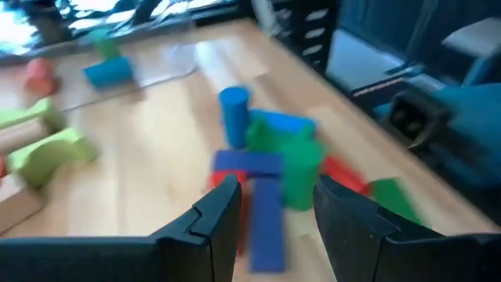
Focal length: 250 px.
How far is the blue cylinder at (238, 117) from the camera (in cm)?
24.0
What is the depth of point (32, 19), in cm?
41.5
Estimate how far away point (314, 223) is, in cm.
20.7
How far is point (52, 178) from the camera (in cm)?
25.5
